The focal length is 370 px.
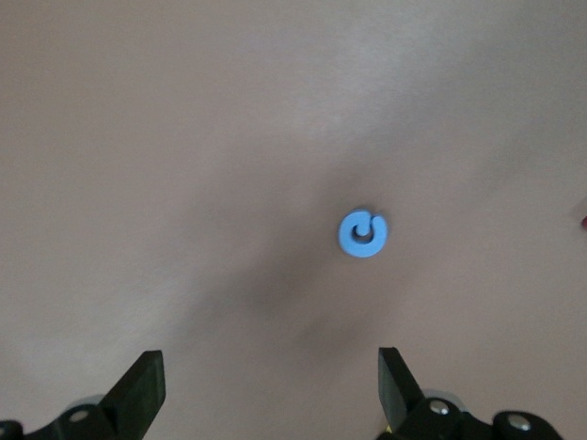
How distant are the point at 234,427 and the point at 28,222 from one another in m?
0.225

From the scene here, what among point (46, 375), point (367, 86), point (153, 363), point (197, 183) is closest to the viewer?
point (153, 363)

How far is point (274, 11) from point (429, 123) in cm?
12.2

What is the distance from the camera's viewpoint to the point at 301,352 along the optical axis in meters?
0.274

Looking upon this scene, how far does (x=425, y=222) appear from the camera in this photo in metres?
0.247

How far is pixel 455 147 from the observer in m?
0.236

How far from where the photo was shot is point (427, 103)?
0.233 meters

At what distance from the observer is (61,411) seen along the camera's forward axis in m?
0.303

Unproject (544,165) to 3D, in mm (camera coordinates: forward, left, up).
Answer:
(233, -163, 36)

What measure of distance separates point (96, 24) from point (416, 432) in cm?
28.5

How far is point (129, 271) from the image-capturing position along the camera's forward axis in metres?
0.273

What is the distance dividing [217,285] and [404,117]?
0.176 metres

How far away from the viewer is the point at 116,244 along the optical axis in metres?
0.269

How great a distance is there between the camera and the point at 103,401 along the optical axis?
4.52 inches

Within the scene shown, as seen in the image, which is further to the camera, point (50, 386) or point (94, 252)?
point (50, 386)

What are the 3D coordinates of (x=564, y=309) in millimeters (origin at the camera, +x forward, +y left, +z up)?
(250, -190, -63)

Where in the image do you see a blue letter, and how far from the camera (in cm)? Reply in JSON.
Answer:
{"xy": [361, 234], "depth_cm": 24.6}

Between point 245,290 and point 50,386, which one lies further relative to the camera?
point 50,386
